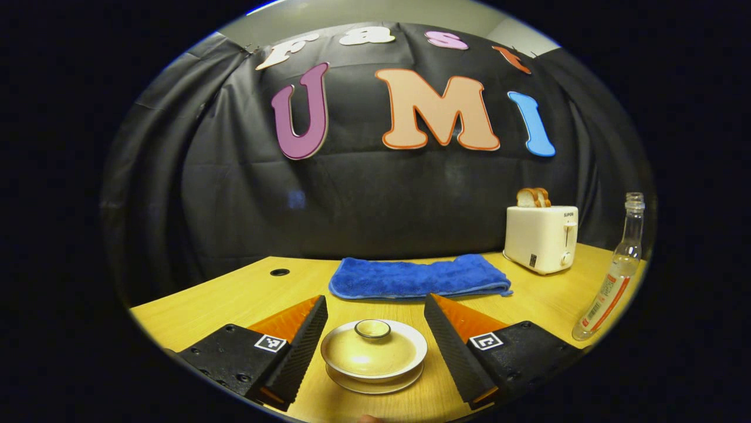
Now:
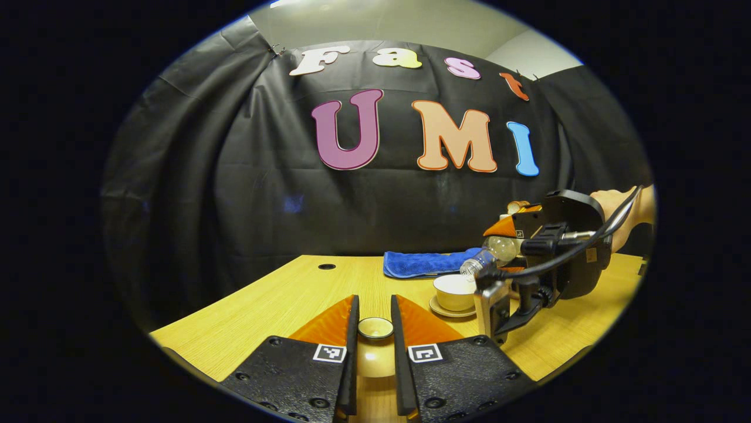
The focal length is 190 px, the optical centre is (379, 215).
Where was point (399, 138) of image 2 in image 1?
[363, 115]
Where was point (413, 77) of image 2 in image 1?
[384, 50]
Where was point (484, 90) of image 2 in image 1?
[474, 59]
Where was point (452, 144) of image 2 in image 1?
[433, 116]
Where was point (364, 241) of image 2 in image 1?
[329, 243]
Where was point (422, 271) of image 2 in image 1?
[371, 293]
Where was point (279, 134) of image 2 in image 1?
[242, 129]
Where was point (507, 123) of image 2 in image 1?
[507, 93]
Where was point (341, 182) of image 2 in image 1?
[300, 174]
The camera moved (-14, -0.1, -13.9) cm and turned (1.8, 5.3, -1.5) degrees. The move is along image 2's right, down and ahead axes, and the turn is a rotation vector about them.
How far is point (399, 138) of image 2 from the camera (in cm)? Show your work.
Match in image 1: (363, 115)
Lens distortion: too large to triangulate
Depth ≈ 57.3 cm
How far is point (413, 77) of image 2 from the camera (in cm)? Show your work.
Match in image 1: (384, 50)
Lens distortion: too large to triangulate
Depth ≈ 55.0 cm
